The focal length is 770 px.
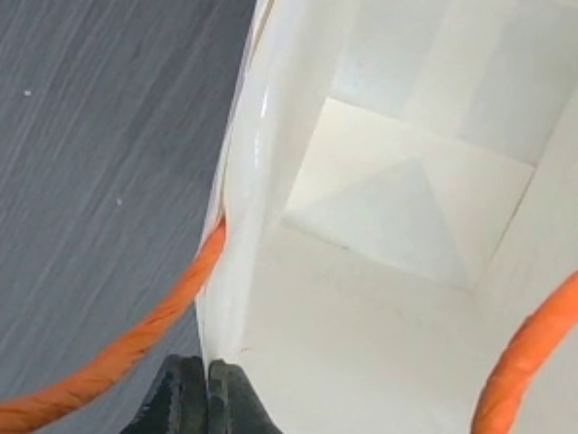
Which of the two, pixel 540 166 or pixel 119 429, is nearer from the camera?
pixel 540 166

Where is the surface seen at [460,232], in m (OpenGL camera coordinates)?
(0.085, -0.008, -0.390)

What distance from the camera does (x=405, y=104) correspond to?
0.374m

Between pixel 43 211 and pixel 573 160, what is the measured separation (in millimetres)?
265

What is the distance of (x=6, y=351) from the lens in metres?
0.433

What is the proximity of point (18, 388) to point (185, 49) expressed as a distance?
22.3cm

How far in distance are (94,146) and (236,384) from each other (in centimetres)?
29.6

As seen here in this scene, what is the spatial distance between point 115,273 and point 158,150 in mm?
73

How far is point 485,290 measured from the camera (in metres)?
0.390

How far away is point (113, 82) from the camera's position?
38.5cm

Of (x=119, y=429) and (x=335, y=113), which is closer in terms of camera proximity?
(x=335, y=113)

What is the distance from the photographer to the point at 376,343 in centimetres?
35.4

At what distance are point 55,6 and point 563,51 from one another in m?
0.241

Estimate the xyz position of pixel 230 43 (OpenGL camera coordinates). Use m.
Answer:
(-0.029, 0.083, -0.375)

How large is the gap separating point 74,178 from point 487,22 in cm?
21.7

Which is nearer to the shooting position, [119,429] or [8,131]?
[8,131]

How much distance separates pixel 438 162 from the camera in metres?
0.381

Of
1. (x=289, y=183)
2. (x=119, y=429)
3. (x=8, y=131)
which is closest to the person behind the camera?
(x=289, y=183)

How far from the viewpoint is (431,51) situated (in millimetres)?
367

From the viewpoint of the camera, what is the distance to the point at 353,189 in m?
0.387

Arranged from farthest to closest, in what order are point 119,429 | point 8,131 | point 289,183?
point 119,429 → point 8,131 → point 289,183

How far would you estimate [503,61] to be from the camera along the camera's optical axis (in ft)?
1.200

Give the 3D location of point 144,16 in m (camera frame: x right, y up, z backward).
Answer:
(-0.071, 0.097, -0.375)
